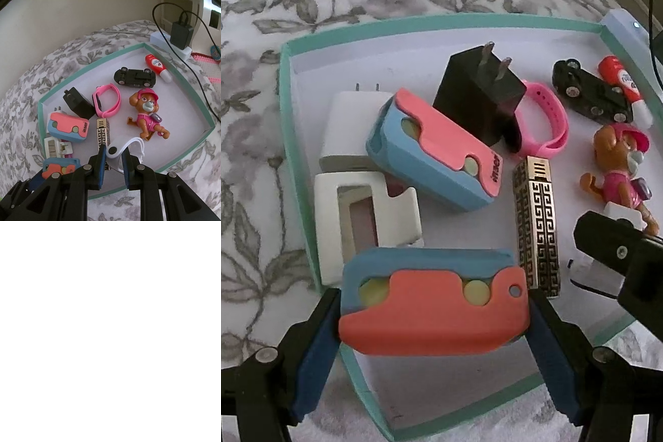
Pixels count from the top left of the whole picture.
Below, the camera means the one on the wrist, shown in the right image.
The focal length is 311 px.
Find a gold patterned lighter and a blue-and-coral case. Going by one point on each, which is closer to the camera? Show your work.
Gold patterned lighter: pixel (537, 220), depth ~ 15.5 cm
Blue-and-coral case: pixel (433, 300), depth ~ 10.2 cm
Depths: 10.2 < 15.5
Closer to the camera: blue-and-coral case
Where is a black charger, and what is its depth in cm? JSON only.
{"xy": [480, 94], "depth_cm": 14.2}
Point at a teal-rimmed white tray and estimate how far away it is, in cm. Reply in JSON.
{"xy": [292, 103], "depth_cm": 15.7}
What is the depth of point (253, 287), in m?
0.143
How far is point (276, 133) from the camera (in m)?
0.171
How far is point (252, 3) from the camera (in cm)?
20.2
